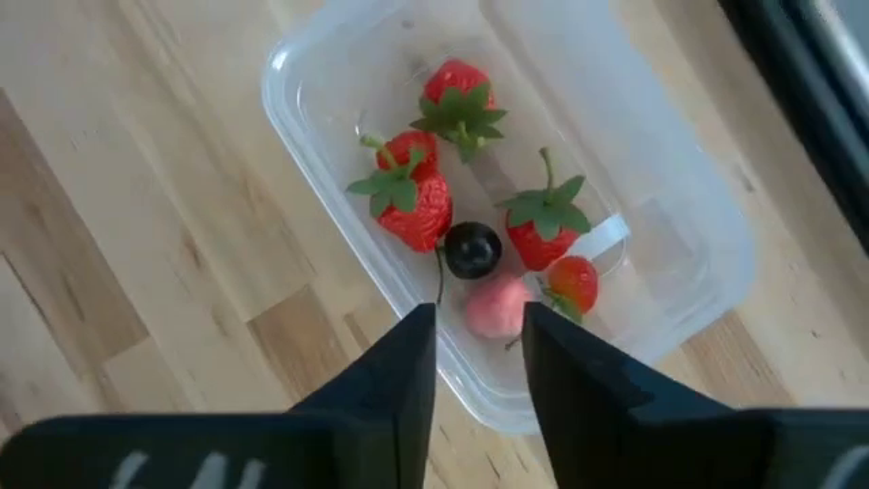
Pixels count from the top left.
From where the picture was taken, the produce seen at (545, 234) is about 18.3 cm away.
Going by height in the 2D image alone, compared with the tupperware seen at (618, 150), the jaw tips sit lower.
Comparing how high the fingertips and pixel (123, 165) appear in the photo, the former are lower.
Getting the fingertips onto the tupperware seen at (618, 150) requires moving 7.5 cm right, 2.5 cm up and 12.1 cm forward.
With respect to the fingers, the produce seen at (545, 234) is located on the right.
